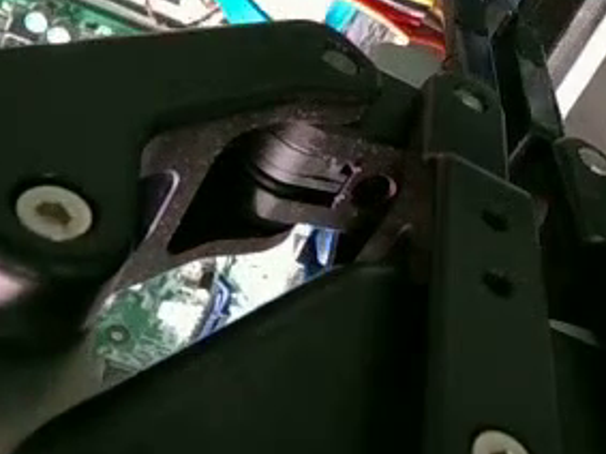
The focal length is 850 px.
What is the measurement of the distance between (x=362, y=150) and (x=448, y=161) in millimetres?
16

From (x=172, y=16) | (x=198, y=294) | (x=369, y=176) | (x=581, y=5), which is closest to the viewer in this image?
(x=369, y=176)

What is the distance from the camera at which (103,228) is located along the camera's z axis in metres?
0.074

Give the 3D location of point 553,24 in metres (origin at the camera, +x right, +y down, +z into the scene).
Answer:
(0.054, -0.044, 0.176)

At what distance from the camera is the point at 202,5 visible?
0.319 m

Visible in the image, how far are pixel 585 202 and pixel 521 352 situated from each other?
0.151 ft

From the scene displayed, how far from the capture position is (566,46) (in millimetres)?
178

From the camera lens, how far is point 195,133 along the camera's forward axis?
0.305ft

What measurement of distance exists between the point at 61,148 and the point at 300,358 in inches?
1.11

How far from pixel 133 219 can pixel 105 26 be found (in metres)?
0.271

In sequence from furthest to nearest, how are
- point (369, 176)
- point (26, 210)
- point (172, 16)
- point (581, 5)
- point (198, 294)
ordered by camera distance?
point (198, 294) → point (172, 16) → point (581, 5) → point (369, 176) → point (26, 210)

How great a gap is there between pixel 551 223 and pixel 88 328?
67 mm

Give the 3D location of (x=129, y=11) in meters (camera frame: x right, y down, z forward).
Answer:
(-0.067, -0.084, 0.333)

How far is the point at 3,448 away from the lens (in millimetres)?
69

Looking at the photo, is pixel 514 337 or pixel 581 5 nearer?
pixel 514 337

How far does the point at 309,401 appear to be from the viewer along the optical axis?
0.244 ft

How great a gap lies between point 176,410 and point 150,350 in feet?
1.210

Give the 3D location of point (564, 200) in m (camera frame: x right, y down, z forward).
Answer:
(0.037, -0.004, 0.117)

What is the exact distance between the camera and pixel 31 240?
7.0 centimetres

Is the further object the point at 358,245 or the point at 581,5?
the point at 581,5

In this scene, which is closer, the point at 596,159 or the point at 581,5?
the point at 596,159

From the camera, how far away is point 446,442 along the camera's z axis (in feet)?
0.213

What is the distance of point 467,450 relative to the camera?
0.065 metres
